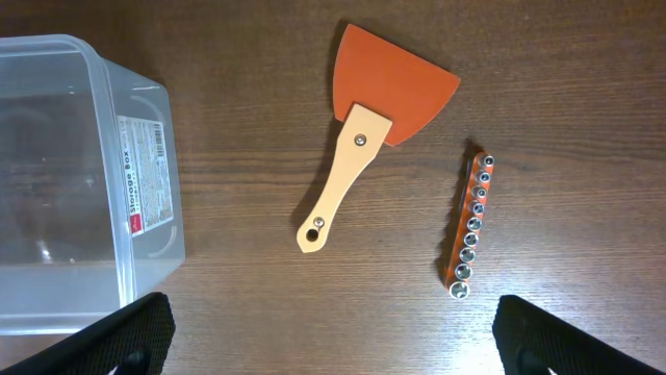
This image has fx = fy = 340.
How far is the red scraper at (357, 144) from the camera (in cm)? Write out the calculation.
True size ≈ 18.1 cm
Endpoints: (305, 251), (404, 51)
Size in the image = √((404 - 305)² + (251 - 51)²) = 223 px
Depth = focal length · true size / size in the image = 340 · 18.1 / 223 = 27.6 cm
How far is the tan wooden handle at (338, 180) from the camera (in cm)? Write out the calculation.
True size ≈ 12.9 cm
Endpoints: (303, 252), (373, 112)
Size in the image = √((373 - 303)² + (252 - 112)²) = 157 px
Depth = focal length · true size / size in the image = 340 · 12.9 / 157 = 27.9 cm
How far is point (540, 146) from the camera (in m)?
0.278
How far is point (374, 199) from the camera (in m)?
0.293
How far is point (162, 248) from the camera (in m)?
0.264
